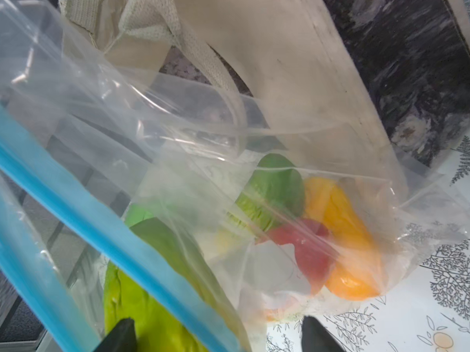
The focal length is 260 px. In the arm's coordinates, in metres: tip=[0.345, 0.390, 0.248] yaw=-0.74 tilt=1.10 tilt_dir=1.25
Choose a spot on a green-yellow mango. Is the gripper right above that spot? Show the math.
Green-yellow mango: pixel (172, 351)
Where the gripper would land: (215, 332)
Error right in the picture ≈ -0.002 m
Error up in the picture ≈ -0.006 m
Picture right, in the arm's axes = (cos(yaw), sin(yaw)) = (cos(-0.74), sin(-0.74)) = (0.738, -0.674)
Picture up, in the arm's axes = (-sin(yaw), cos(yaw)) = (0.674, 0.738)
Move = error right * picture right + error up * picture up = -0.002 * (0.738, -0.674) + (-0.006) * (0.674, 0.738) = (-0.006, -0.003) m
Goal = tip + move = (0.345, 0.390) + (-0.006, -0.003) = (0.339, 0.387) m
Distance to move = sqrt((-0.006)^2 + (-0.003)^2) = 0.007 m
Lined up (within 0.02 m)? 0.007 < 0.02, so yes
